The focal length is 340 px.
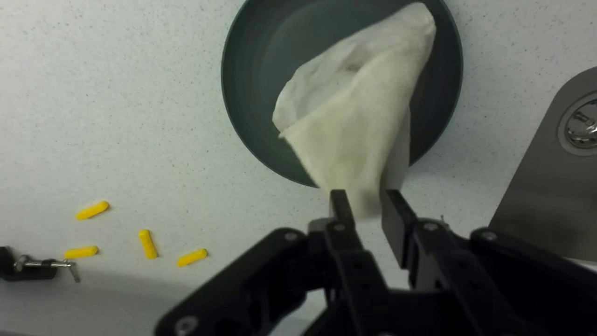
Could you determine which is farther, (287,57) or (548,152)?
(548,152)

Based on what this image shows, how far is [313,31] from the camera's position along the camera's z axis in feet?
1.194

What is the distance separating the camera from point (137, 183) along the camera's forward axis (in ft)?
1.583

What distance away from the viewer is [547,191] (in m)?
0.548

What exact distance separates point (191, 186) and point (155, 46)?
18.7cm

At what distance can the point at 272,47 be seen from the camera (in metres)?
0.375

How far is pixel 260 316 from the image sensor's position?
0.334 ft

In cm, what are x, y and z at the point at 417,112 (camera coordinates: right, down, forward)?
(13.3, -6.4, 38.8)

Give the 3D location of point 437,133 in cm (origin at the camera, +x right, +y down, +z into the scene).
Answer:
(15.1, -3.9, 37.7)

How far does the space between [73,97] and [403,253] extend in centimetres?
45.2

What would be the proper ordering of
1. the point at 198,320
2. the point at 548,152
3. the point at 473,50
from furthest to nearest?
the point at 548,152 → the point at 473,50 → the point at 198,320

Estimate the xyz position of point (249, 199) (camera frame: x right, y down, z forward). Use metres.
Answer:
(-0.071, 0.043, 0.481)

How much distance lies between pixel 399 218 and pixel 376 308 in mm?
68

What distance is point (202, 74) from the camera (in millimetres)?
401

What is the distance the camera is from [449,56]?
0.348 meters

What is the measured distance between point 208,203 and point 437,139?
31.5 centimetres

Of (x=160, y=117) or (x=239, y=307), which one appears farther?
(x=160, y=117)

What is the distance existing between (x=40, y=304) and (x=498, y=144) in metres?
0.713

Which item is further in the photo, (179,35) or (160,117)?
(160,117)

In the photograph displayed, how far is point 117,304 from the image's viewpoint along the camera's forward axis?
1.863ft

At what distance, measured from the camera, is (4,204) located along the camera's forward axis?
519 mm

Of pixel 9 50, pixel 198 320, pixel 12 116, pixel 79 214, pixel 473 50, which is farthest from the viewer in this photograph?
pixel 79 214

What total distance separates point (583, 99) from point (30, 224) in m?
0.885
